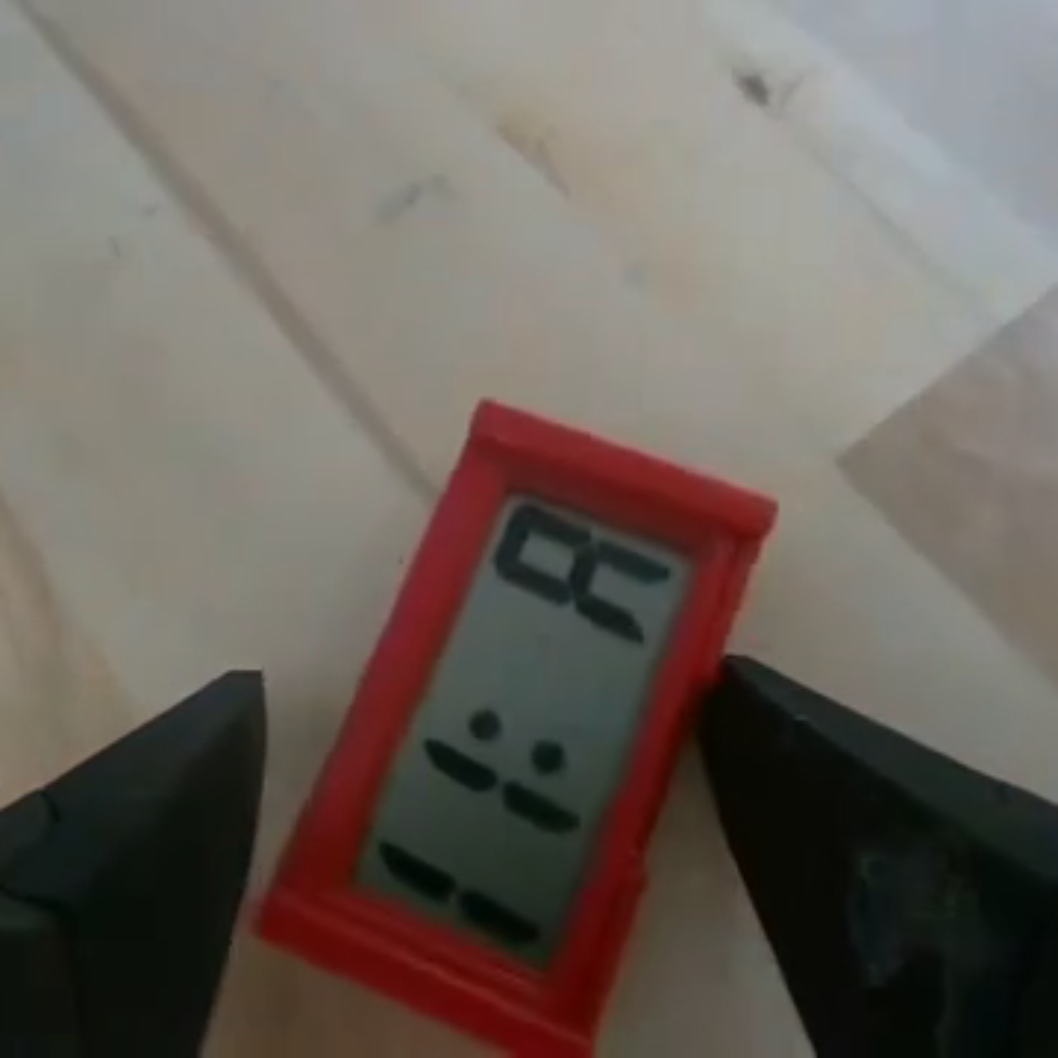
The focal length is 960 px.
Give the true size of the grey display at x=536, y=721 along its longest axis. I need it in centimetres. around 4.5 centimeters
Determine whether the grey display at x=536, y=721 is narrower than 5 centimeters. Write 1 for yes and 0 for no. 1
